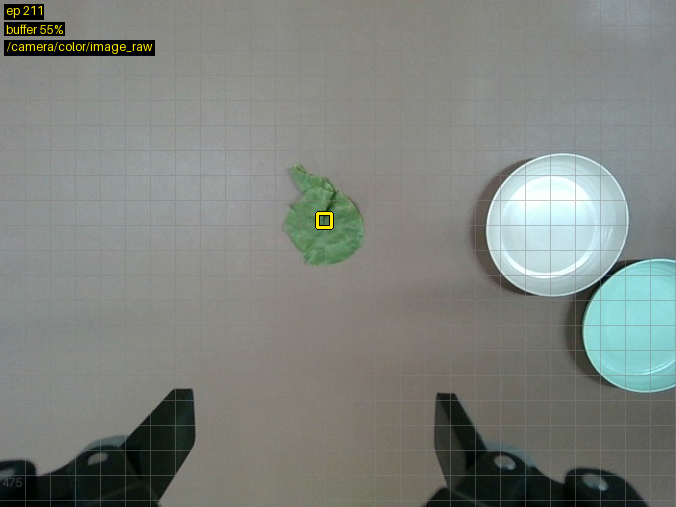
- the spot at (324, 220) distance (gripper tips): 43 centimeters.
